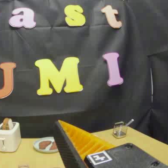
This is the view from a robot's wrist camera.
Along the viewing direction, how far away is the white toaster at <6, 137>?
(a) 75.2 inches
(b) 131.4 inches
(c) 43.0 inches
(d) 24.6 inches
d
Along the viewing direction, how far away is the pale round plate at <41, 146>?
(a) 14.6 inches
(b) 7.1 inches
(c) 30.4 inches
c
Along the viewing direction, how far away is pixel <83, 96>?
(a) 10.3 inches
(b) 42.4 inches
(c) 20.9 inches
b
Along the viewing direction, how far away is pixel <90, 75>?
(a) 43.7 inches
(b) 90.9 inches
a
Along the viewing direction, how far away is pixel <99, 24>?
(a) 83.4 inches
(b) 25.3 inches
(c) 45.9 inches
c
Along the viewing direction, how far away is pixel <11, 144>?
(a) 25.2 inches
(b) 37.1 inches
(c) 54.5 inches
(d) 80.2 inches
a
